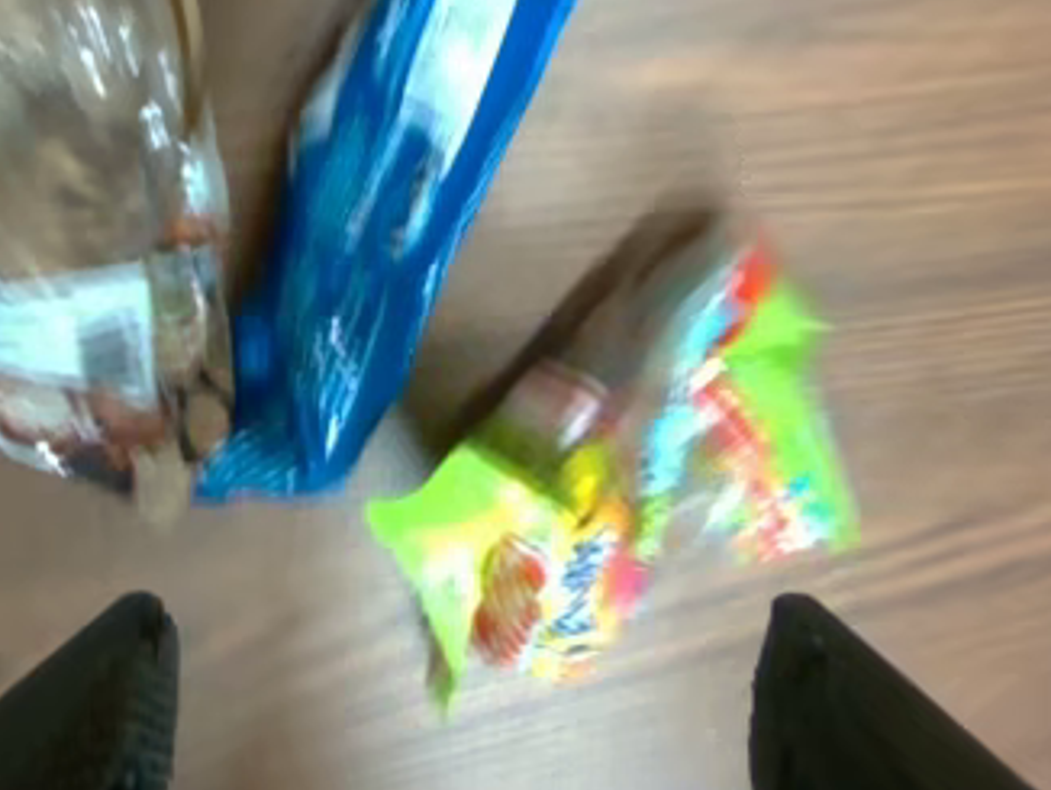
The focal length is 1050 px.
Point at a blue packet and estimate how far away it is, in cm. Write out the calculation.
Pixel: (407, 120)
Endpoints: (298, 134), (478, 205)
Apparent size = sqrt((478 - 298)^2 + (205 - 134)^2) = 193 px
Physical size: about 4.7 cm
Distance = focal length * physical size / apparent size = 1050 * 4.7 / 193 = 25.6 cm
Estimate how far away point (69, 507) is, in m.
0.320
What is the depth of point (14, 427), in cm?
25.8
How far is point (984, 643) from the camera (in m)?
0.369
